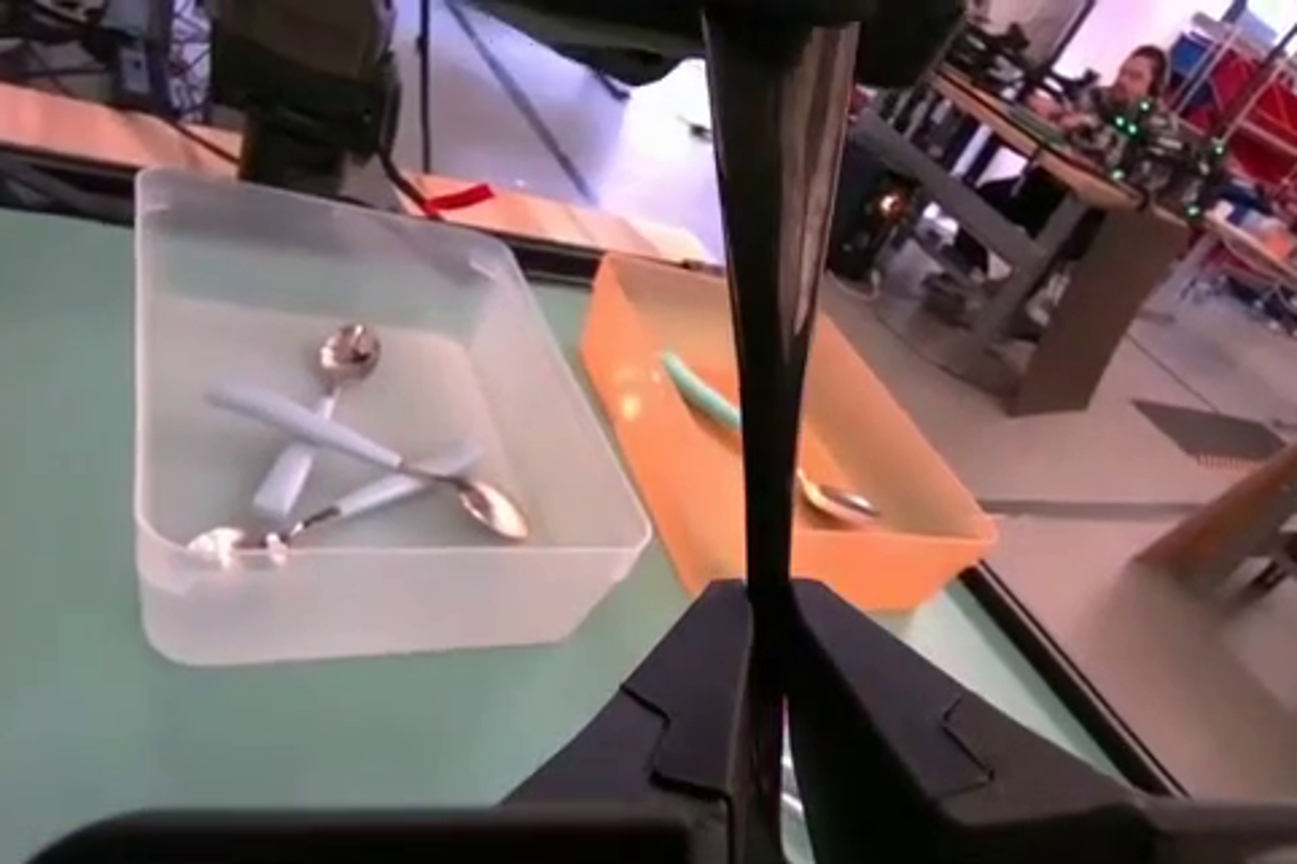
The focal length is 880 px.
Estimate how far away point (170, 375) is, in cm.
40.8
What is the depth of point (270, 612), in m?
0.300
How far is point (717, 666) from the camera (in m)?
0.081
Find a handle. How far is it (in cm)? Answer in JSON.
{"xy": [259, 405], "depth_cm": 39.2}
